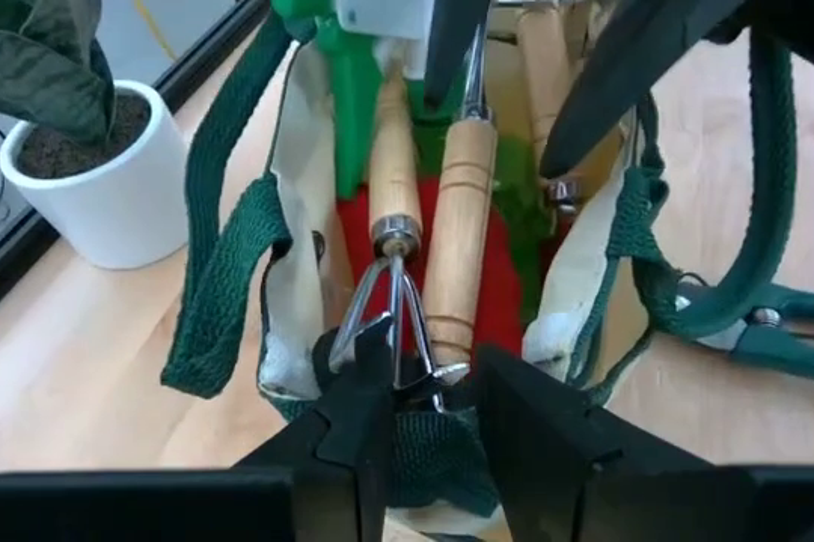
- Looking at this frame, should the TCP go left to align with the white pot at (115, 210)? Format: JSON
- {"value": true}
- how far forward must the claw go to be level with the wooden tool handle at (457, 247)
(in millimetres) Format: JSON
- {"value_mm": 26}
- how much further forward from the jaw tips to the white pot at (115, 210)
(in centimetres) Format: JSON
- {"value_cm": 16.7}
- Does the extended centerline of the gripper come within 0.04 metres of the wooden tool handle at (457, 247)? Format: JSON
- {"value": true}
